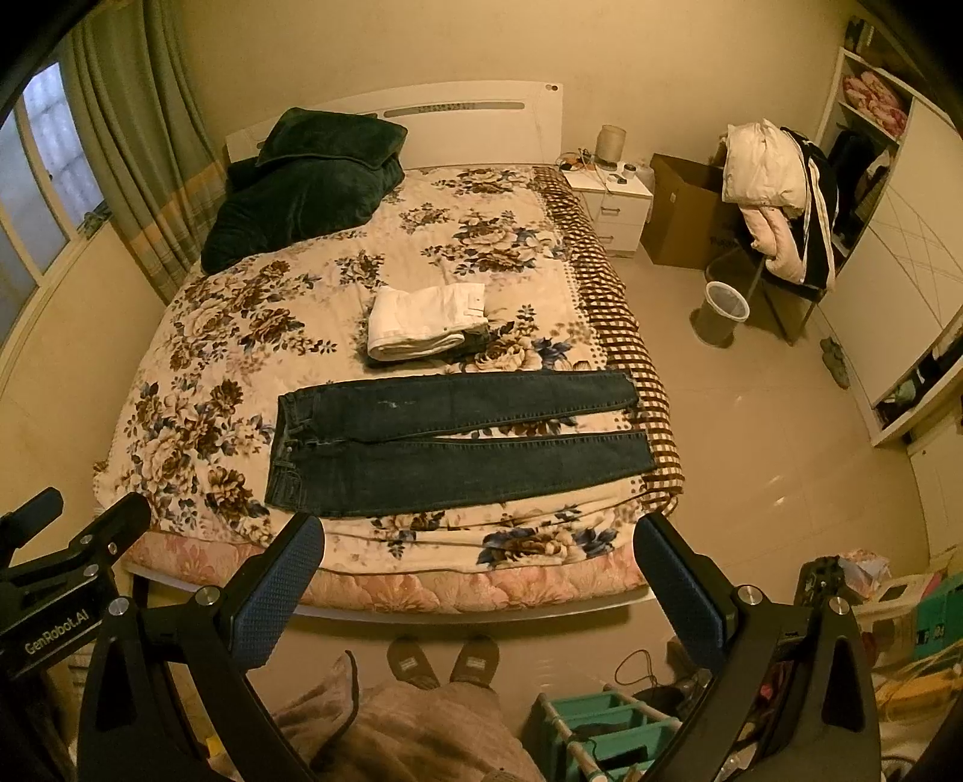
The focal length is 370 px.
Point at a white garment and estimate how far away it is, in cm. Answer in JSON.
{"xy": [426, 321], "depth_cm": 87.3}
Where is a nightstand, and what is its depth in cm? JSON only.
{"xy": [617, 210], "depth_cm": 166.0}
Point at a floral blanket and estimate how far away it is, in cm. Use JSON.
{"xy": [275, 324], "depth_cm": 104.0}
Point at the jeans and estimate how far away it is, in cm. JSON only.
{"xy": [352, 449], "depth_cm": 81.7}
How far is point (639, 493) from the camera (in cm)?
76.2
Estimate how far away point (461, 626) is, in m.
1.017
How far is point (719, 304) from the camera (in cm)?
155.4
